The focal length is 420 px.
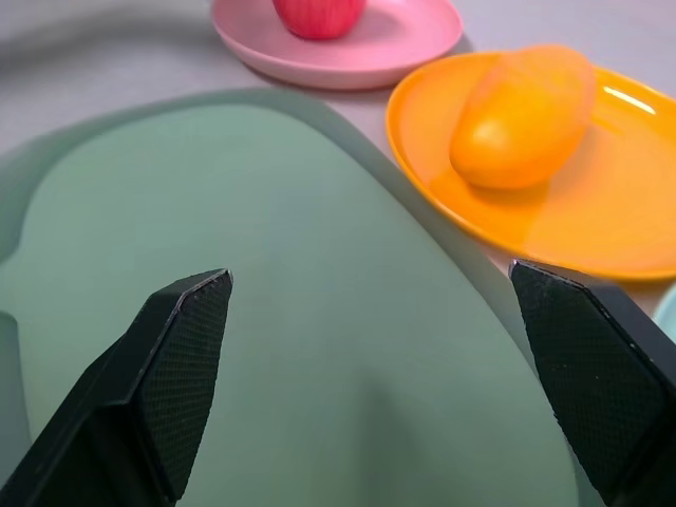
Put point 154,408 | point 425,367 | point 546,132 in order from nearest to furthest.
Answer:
point 154,408
point 425,367
point 546,132

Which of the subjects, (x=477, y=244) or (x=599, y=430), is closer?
(x=599, y=430)

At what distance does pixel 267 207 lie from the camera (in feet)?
0.700

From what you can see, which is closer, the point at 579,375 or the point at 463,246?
the point at 579,375

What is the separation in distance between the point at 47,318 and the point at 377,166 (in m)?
0.175

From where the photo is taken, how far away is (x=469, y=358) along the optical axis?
16.4 cm

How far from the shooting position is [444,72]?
282 mm

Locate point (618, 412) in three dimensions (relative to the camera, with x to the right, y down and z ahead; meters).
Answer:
(0.045, 0.025, 0.065)

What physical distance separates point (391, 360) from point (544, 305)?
84 millimetres

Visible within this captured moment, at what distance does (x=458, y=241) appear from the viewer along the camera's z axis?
203mm

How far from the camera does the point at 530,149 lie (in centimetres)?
19.1

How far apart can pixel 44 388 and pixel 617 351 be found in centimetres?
17.9

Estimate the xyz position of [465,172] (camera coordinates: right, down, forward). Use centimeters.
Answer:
(6.4, -3.9, 20.1)

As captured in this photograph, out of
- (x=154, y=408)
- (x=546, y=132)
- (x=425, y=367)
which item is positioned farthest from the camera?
(x=546, y=132)

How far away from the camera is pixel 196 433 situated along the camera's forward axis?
3.04 inches

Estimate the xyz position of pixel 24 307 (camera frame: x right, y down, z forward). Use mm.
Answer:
(-129, 23, 173)

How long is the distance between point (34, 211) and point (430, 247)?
197mm

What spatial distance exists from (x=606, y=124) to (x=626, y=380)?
0.262 meters

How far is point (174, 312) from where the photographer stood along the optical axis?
0.072 metres

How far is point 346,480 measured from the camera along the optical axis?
0.443ft

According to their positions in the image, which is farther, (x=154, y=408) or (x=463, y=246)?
(x=463, y=246)

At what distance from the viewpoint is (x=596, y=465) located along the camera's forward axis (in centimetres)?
7.0

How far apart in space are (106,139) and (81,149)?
0.046 ft
